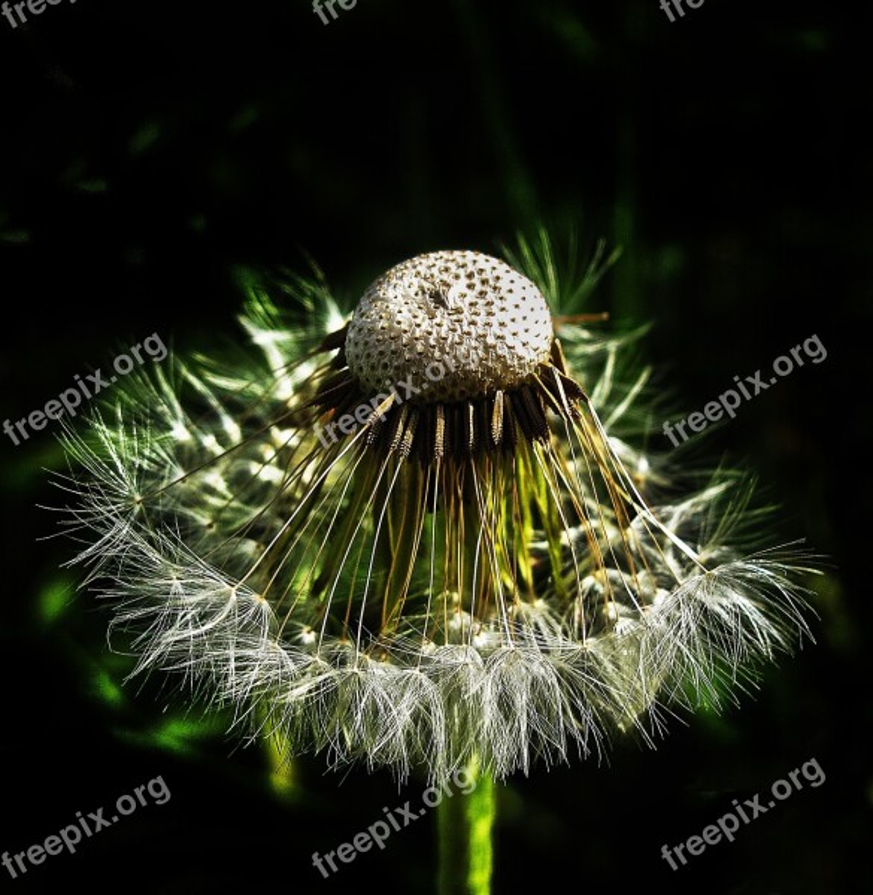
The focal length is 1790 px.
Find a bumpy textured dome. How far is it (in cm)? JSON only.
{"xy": [449, 327], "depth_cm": 10.2}
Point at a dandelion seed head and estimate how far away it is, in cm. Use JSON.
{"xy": [426, 539], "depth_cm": 11.0}
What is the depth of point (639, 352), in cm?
13.7
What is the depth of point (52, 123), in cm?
13.3
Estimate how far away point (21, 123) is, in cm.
13.2
